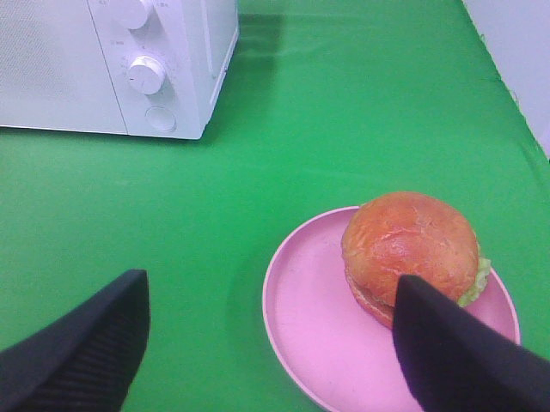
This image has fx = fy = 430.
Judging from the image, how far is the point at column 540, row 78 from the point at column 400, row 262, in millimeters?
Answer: Roughly 386 millimeters in a straight line.
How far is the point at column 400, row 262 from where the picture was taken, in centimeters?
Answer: 32.1 centimeters or so.
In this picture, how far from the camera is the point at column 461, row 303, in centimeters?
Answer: 34.4 centimeters.
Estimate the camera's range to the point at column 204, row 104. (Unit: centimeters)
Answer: Depth: 53.1 centimeters.
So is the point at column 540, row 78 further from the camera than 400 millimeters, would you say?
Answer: yes
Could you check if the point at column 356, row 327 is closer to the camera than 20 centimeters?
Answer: no
